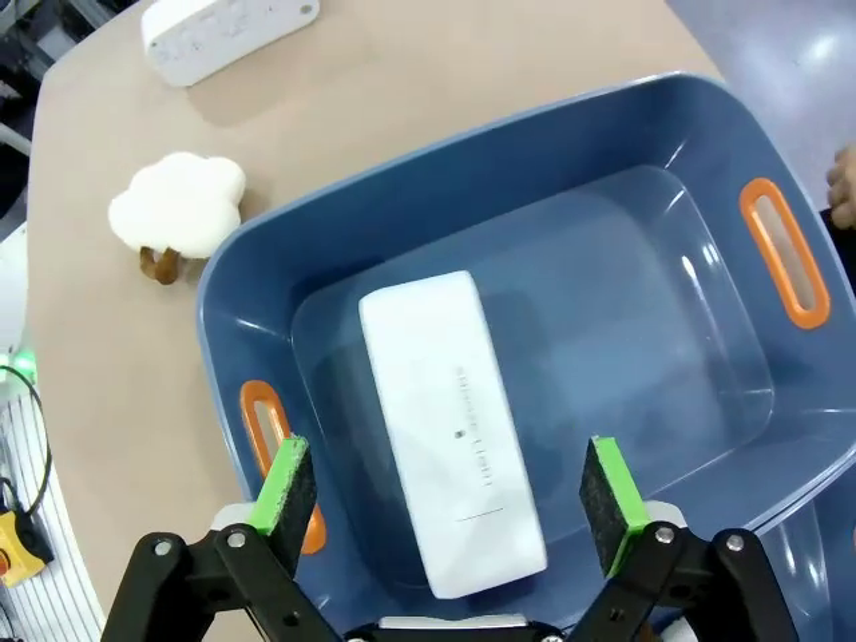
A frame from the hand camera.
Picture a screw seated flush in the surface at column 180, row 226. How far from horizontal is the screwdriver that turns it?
about 70°
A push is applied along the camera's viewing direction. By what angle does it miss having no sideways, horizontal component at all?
about 13°
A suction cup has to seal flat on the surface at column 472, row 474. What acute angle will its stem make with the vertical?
about 1°
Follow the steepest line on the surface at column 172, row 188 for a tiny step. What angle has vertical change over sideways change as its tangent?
about 6°
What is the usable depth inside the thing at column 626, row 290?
about 0.087 metres
